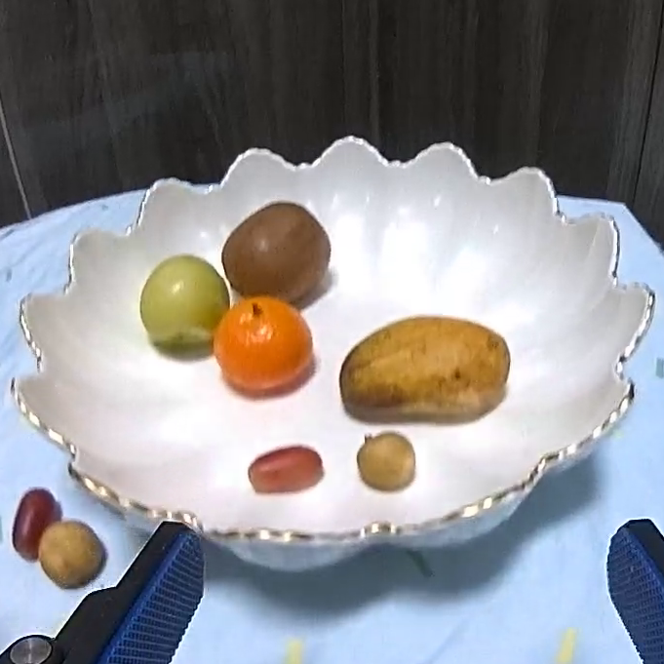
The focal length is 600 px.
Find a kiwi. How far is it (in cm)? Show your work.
Pixel: (277, 253)
Edges: (225, 241), (330, 262)
Size in the image = sqrt((330 - 225)**2 + (262 - 241)**2) = 107 px
Actual size ~ 5.9 cm
Depth = focal length * actual size / size in the image = 600 * 5.9 / 107 = 33.1 cm
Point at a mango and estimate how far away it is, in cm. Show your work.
Pixel: (426, 369)
Edges: (341, 370), (509, 370)
Size in the image = 509 - 341 = 168 px
Actual size ~ 7.3 cm
Depth = focal length * actual size / size in the image = 600 * 7.3 / 168 = 26.1 cm
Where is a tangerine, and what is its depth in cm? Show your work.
Pixel: (264, 345)
Edges: (257, 296), (268, 396)
Size in the image = sqrt((268 - 257)**2 + (396 - 296)**2) = 101 px
Actual size ~ 4.6 cm
Depth = focal length * actual size / size in the image = 600 * 4.6 / 101 = 27.3 cm
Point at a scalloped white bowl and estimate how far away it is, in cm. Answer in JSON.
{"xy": [591, 265], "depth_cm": 27.8}
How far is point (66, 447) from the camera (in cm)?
18.9
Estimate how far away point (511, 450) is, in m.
0.245
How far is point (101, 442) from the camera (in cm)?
22.5
